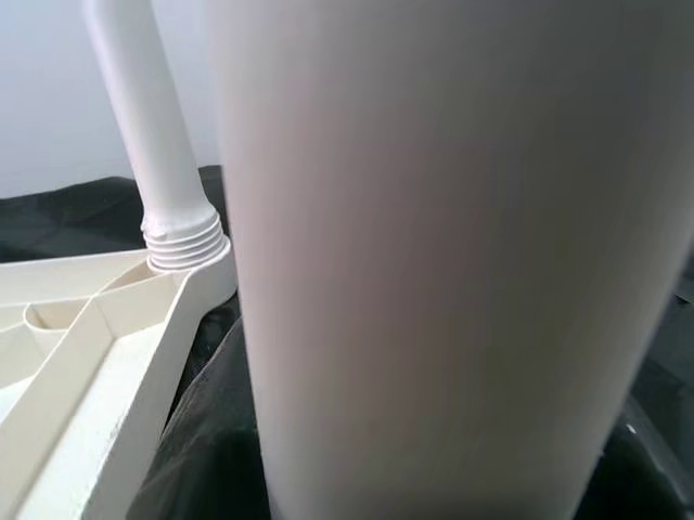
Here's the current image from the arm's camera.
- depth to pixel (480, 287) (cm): 4.4
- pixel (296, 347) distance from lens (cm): 5.2
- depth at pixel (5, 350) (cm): 23.1
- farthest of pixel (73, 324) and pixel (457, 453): pixel (73, 324)
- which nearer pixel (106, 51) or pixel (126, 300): pixel (106, 51)
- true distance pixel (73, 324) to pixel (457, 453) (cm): 24.4
